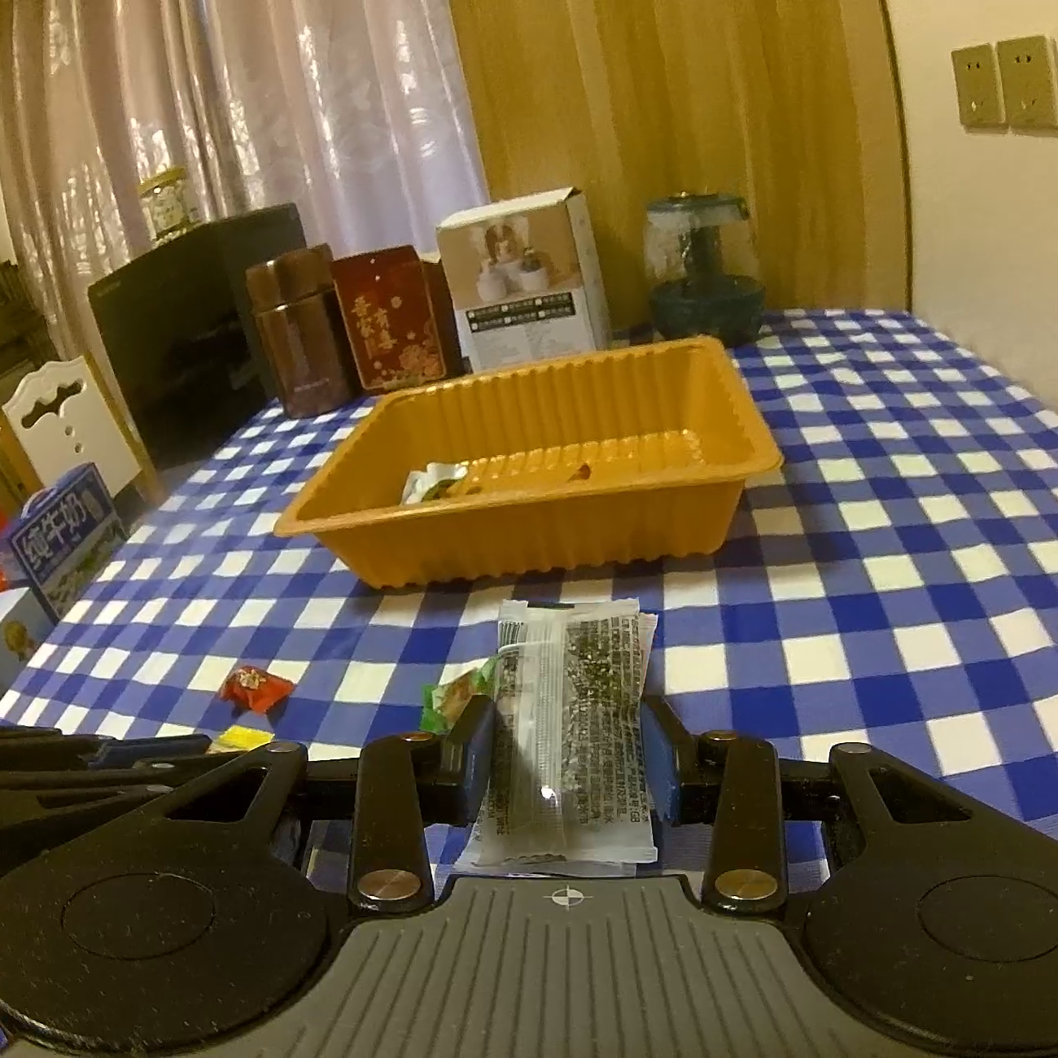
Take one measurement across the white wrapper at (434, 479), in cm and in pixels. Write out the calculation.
Real span ≈ 5.4 cm
Opposite edges: (401, 496), (467, 464)
Apparent span = √((467 − 401)² + (496 − 464)²) = 73 px
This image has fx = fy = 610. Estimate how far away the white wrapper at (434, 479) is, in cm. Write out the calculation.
Depth = focal length × real span ÷ apparent span = 610 × 5.4 ÷ 73 = 45.1 cm
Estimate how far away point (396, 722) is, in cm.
27.4
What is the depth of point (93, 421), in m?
1.180
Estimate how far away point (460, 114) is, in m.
1.175
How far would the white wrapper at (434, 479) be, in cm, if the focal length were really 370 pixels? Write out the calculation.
Depth = focal length × real span ÷ apparent span = 370 × 5.4 ÷ 73 = 27.4 cm
